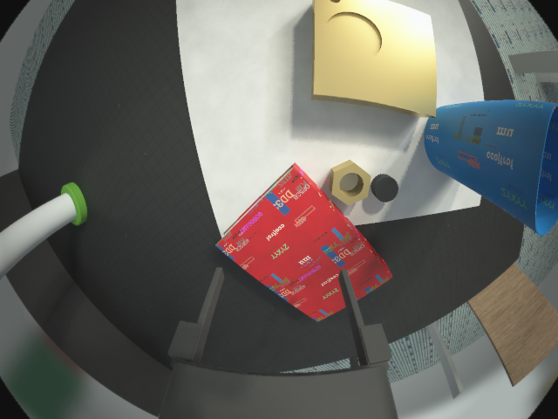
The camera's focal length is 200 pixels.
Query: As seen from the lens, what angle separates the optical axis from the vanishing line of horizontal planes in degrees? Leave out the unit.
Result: 66
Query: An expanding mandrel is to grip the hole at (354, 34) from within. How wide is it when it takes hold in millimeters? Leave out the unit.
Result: 53
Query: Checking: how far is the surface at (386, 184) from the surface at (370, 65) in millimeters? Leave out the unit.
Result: 119
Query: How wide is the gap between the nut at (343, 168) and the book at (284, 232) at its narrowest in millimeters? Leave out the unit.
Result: 7
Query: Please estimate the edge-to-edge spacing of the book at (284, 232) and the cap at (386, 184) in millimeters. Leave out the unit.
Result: 41
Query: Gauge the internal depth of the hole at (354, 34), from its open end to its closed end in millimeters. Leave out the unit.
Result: 3
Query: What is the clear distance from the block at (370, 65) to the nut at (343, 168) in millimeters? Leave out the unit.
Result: 59
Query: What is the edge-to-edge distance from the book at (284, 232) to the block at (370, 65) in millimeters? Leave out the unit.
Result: 68
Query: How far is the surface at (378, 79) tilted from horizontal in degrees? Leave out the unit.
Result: 0
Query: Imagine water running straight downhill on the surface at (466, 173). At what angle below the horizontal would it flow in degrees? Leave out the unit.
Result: 88
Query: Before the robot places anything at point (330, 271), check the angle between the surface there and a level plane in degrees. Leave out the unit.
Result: 0
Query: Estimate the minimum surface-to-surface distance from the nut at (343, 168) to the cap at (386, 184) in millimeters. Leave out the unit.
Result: 9
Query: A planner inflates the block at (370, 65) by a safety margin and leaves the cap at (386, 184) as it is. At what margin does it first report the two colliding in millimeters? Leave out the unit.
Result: 70
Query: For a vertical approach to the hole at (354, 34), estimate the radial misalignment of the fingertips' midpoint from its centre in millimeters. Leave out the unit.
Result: 210
